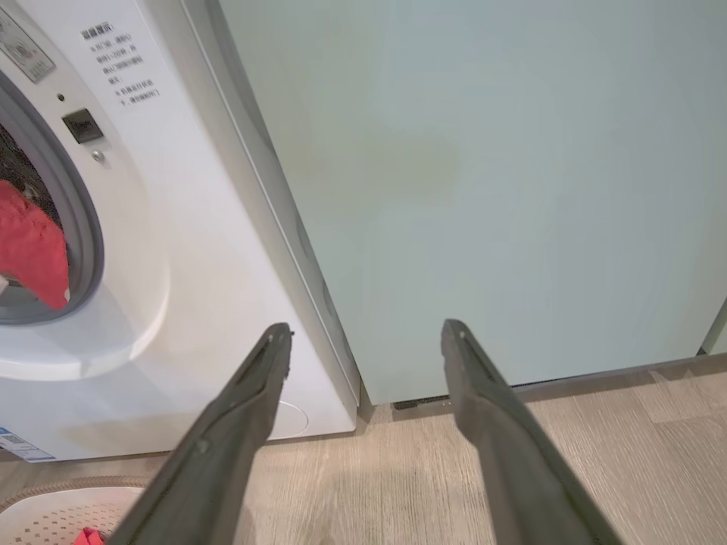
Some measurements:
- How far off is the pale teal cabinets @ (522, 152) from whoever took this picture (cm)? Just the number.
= 27.6
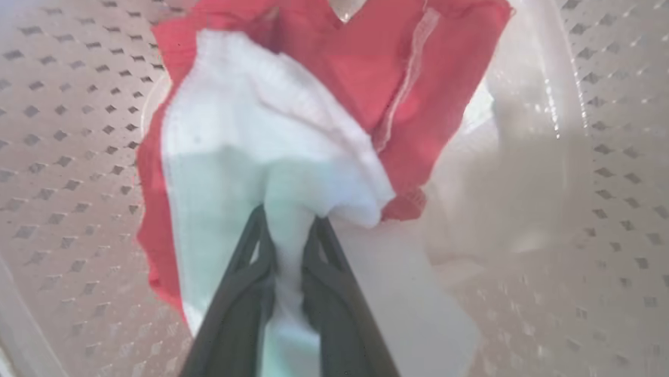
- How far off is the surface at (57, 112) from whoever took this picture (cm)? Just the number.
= 15.5
